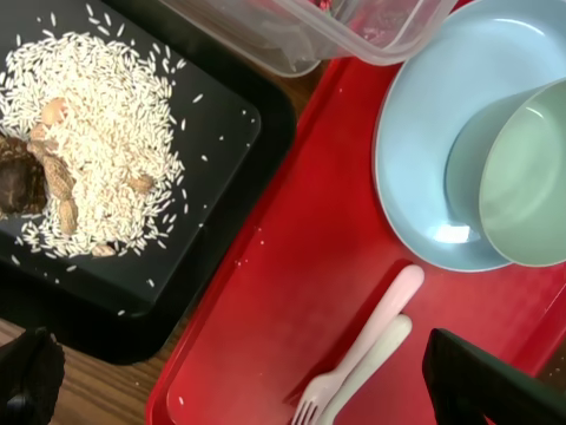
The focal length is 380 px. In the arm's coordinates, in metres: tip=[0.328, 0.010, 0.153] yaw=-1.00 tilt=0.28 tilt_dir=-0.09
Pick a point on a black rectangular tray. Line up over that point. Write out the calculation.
Black rectangular tray: at (218, 177)
Going straight down, the gripper lands at: (199, 207)
Error right in the image ~ 0.012 m
Error up in the image ~ 0.019 m
Image right, in the arm's axes = (cos(yaw), sin(yaw)) = (cos(-1.00), sin(-1.00)) = (0.540, -0.841)
Image up, in the arm's axes = (-sin(yaw), cos(yaw)) = (0.841, 0.540)
Move = error right * image right + error up * image up = 0.012 * (0.540, -0.841) + 0.019 * (0.841, 0.540) = (0.022, 0.000) m
New position = tip + move = (0.328, 0.010) + (0.022, 0.000) = (0.350, 0.010) m
Distance to move = sqrt(0.022**2 + 0.000**2) = 0.022 m
Lined up before the move (within 0.02 m)? 0.022 >= 0.02, so no
